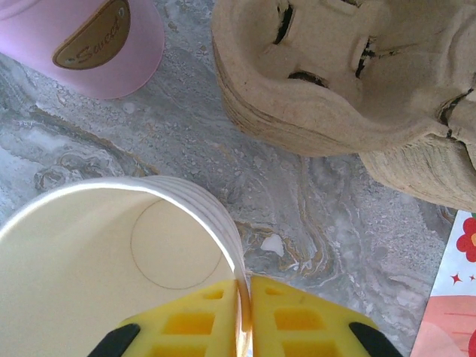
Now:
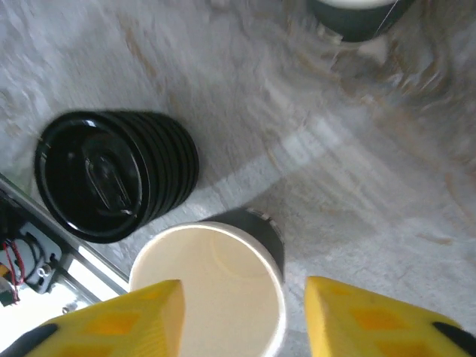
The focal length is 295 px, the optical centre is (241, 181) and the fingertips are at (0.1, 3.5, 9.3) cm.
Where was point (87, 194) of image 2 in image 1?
out of view
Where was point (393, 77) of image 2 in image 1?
[292, 266]
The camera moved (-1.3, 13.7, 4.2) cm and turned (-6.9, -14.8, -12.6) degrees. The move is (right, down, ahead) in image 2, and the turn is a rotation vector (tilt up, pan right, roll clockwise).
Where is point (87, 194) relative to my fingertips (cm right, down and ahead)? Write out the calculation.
Same point in image 1: out of view, so can't triangulate
Depth ≈ 21.9 cm
Right of the camera ≈ -11.6 cm
Down from the camera ≈ 1.0 cm
From the fingertips = (right, down, depth) − fingertips = (-11.6, 1.0, 21.9) − (0.1, 3.5, 9.3) = (-11.7, -2.5, 12.6) cm
Is that point where the fingertips would close? no
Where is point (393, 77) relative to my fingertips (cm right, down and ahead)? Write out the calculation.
Same point in image 1: (292, 266)
Lens distortion: small
With the camera's turn undone = (292, 266) rotated by (6.9, 14.8, 12.6) degrees = (355, 251)
Disparity in y = 251 − 77 = 174 px
Pixels from centre = 251 − 181 = 70 px
Depth = (focal length × move down − pixels from centre × move ahead) ÷ disparity = (295 × 13.7 − 70 × 4.2) ÷ 174 = (4041.5 − 294) ÷ 174 = 3747.5 ÷ 174 = 21.5 cm
Right of the camera ≈ 11.2 cm
Down from the camera ≈ -7.6 cm
From the fingertips = (right, down, depth) − fingertips = (11.2, -7.6, 21.5) − (0.1, 3.5, 9.3) = (11.1, -11.1, 12.2) cm
Is that point where the fingertips would close? no
